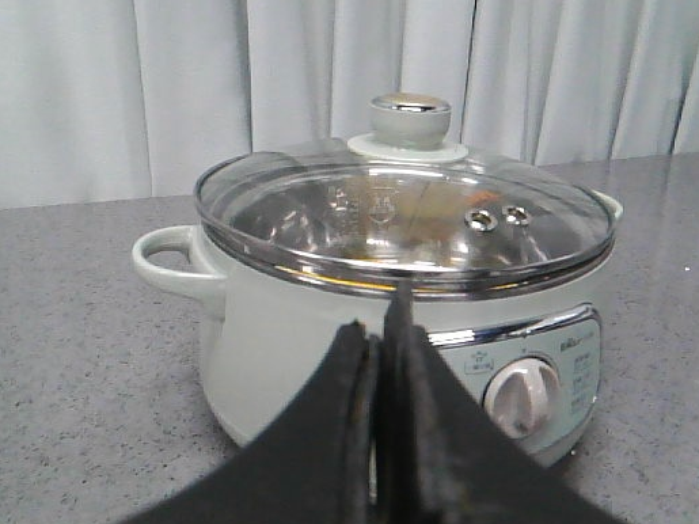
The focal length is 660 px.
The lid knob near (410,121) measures 1.7 inches across.
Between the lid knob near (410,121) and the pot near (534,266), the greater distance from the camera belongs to the lid knob.
